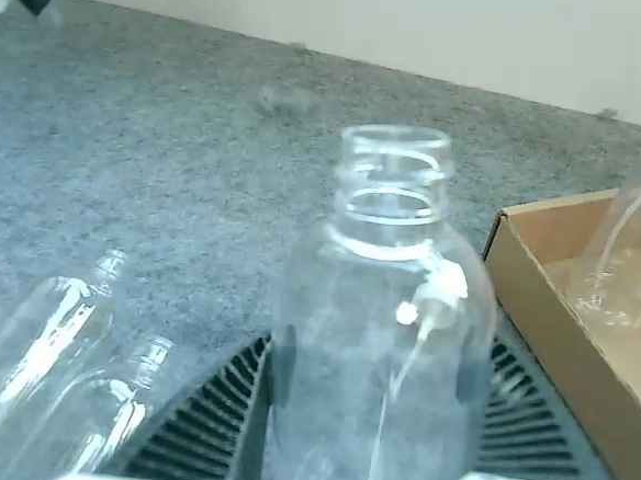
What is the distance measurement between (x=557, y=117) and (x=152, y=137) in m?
0.304

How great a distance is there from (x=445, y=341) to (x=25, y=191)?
0.286 m

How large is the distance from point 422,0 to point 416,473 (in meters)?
0.386

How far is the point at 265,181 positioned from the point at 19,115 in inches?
7.58

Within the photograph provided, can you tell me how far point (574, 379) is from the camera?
19.3 cm

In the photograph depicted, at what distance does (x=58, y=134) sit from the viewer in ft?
1.135

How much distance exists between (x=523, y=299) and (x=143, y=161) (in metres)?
0.243

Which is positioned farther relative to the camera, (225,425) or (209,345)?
(209,345)

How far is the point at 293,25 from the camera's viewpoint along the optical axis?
458 mm

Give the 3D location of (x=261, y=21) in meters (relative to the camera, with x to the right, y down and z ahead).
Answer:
(-0.055, -0.206, 0.470)

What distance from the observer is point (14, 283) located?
24.7cm

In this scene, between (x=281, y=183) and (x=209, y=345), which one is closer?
(x=209, y=345)

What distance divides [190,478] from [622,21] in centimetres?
40.1

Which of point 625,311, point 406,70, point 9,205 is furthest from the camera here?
point 406,70

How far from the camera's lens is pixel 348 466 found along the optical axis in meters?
0.104

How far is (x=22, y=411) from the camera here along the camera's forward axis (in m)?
0.198

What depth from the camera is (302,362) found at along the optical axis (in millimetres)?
108

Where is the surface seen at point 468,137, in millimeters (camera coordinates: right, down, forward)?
(108, -75, 359)

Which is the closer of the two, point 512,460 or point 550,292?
point 512,460

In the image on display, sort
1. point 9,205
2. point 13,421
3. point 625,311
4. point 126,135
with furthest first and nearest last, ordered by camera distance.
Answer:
point 126,135
point 9,205
point 625,311
point 13,421

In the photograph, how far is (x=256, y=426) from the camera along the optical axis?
0.100 metres

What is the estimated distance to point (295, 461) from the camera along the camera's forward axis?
0.363 feet

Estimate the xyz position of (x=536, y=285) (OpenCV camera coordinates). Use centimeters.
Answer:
(9.2, 1.9, 20.8)
